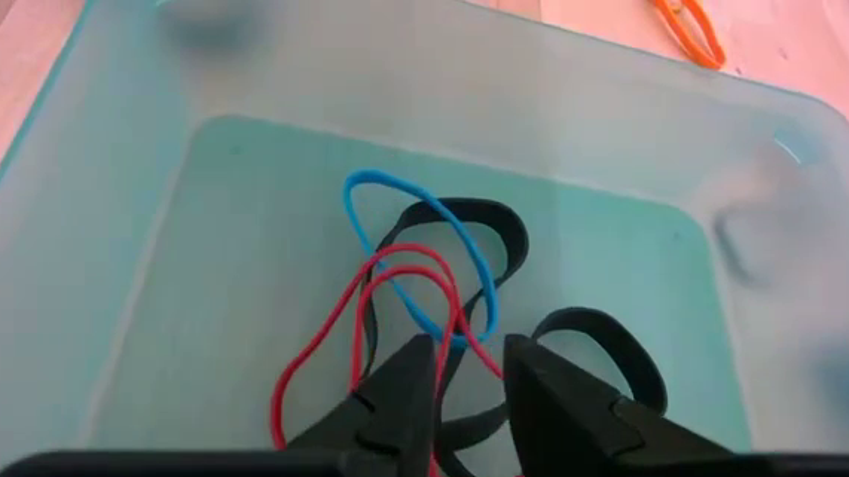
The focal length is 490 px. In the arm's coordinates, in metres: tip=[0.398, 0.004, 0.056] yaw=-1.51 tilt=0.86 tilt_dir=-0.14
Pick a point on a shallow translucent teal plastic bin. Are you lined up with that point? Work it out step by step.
Shallow translucent teal plastic bin: pixel (155, 259)
Spot straight below the gripper: (411, 409)
Gap right in the picture ≈ -0.089 m
Gap up in the picture ≈ 0.045 m
Picture right, in the arm's axes = (cos(yaw), sin(yaw)) = (cos(-1.51), sin(-1.51)) = (0.061, -0.998)
Picture up, in the arm's axes = (-sin(yaw), cos(yaw)) = (0.998, 0.061)
Move = gap right * picture right + gap up * picture up = -0.089 * (0.061, -0.998) + 0.045 * (0.998, 0.061) = (0.039, 0.092) m
New position = tip + move = (0.398, 0.004) + (0.039, 0.092) = (0.437, 0.096) m
Distance to move = sqrt(0.039^2 + 0.092^2) = 0.100 m
Lined up (within 0.02 m)? 0.100 >= 0.02, so no
